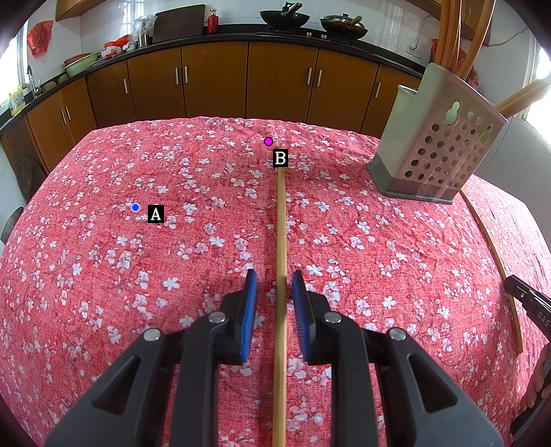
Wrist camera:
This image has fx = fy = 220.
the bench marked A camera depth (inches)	6
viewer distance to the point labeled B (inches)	9
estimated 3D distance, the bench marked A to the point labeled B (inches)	6
